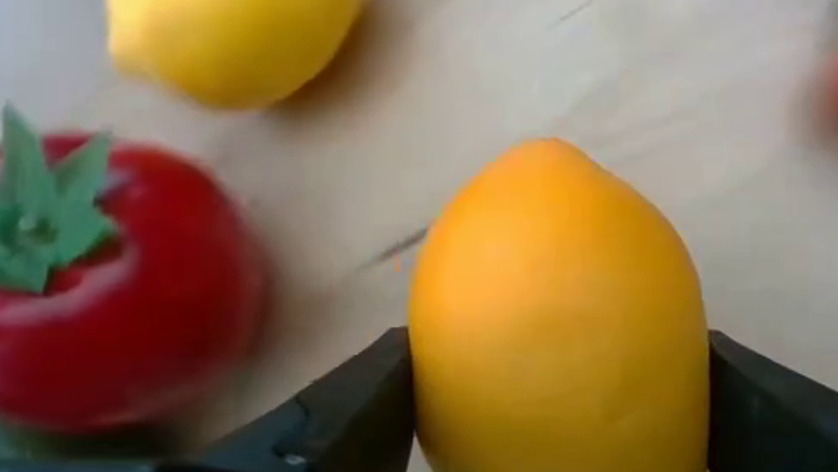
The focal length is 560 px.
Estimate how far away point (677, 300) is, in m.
0.091
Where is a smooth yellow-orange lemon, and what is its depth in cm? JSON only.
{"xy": [231, 11], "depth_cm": 12.4}
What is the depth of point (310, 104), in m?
0.167
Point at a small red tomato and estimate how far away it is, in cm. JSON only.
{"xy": [97, 267], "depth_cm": 11.3}
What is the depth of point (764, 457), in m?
0.074
